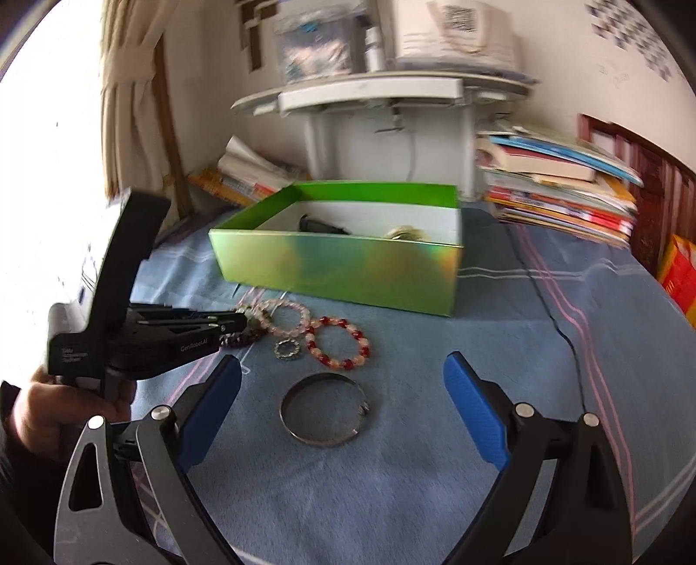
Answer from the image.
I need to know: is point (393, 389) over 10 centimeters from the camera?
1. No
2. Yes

2

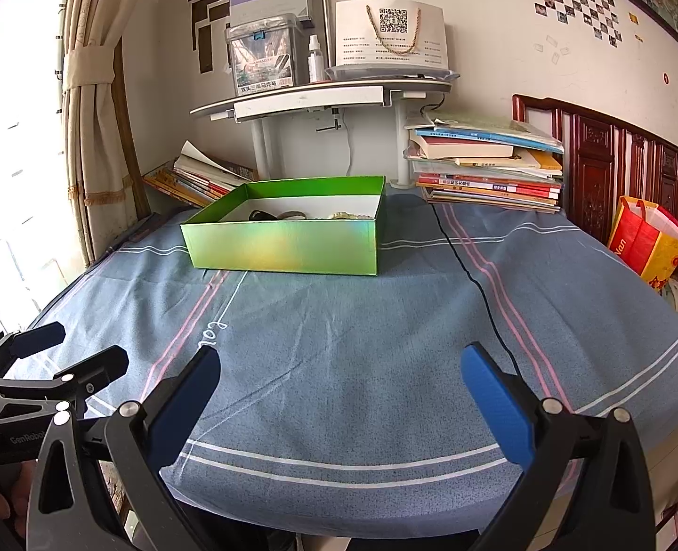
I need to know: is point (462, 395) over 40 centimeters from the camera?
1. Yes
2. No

2

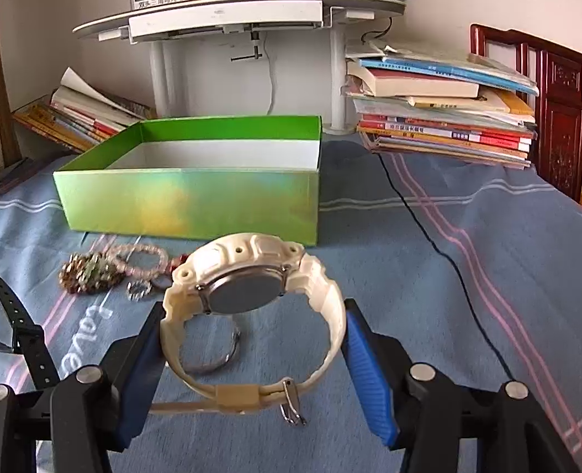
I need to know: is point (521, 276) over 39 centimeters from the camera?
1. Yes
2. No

2

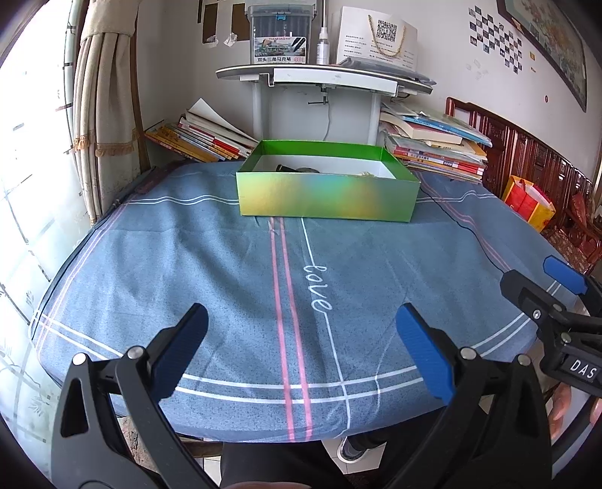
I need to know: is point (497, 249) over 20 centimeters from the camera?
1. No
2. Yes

2

